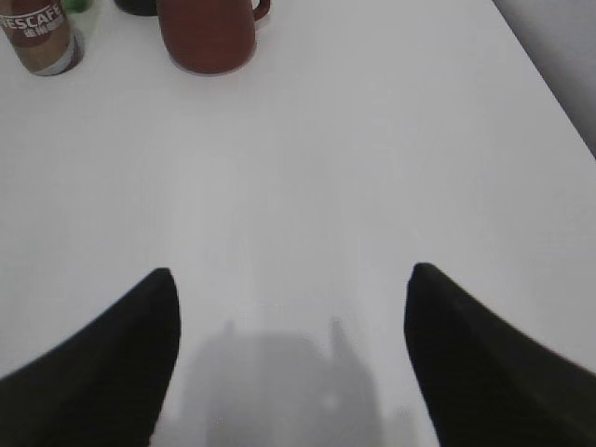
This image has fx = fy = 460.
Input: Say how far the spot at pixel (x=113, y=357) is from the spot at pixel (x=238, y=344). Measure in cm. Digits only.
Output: 18.2
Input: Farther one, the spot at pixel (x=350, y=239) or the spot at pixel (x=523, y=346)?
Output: spot at pixel (x=350, y=239)
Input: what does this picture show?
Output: it shows a white tabletop that's largely clear, with a brown mug and a brown-labelled jar partly visible at the top left and a dark gripper in the foreground.
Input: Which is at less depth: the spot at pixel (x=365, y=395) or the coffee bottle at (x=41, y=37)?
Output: spot at pixel (x=365, y=395)
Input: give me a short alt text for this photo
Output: a mostly bare white table with a brown mug and a coffee jar at the far edge, seen from between two dark gripper fingers.
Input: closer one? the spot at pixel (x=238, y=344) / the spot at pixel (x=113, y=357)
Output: spot at pixel (x=113, y=357)
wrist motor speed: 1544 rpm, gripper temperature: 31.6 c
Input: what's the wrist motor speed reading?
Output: 1544 rpm
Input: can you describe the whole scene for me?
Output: a glossy white table fills most of the view and is mostly empty. at the top left there's a brown mug and a jar with a brown label, both cut off by the frame, with bits of something green and something black near them. two dark, blurry gripper fingers reach in from the bottom.
